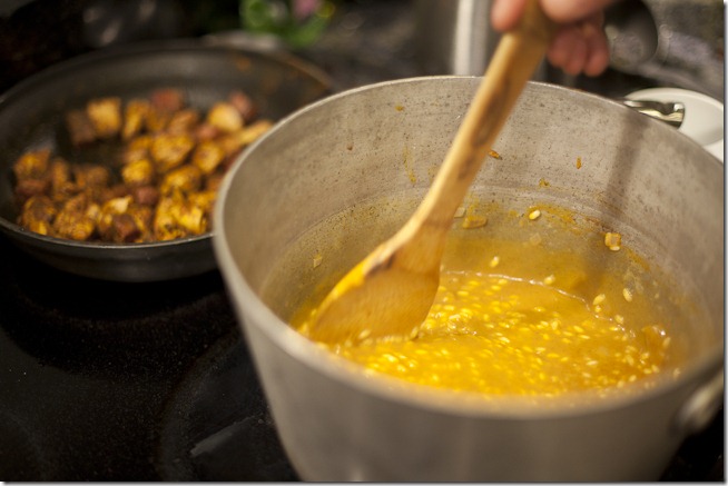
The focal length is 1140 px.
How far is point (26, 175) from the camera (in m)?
0.665
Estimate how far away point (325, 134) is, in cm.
52.6
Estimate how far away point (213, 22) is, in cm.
82.8
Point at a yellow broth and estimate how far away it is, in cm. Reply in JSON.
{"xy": [528, 311], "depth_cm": 57.5}
